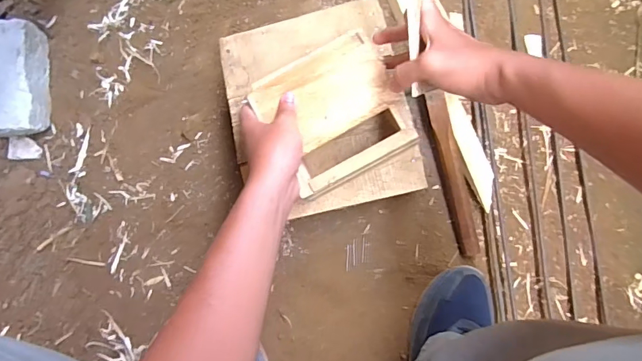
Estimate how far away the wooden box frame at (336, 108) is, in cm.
48.5
